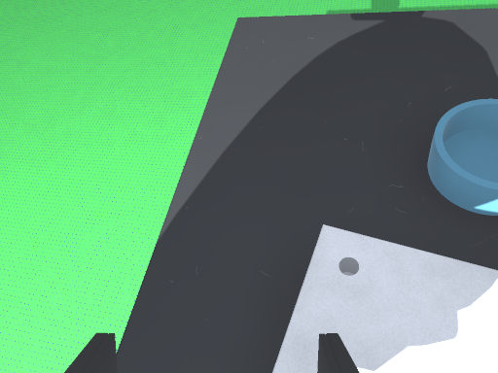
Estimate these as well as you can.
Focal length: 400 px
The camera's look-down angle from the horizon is 54°.
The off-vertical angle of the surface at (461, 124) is 2°.
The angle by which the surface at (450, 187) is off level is 87°.
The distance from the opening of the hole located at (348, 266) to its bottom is 17 mm.
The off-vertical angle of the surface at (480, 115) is 2°.
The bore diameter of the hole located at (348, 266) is 9 mm.
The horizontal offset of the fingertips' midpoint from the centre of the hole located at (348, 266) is 65 mm.
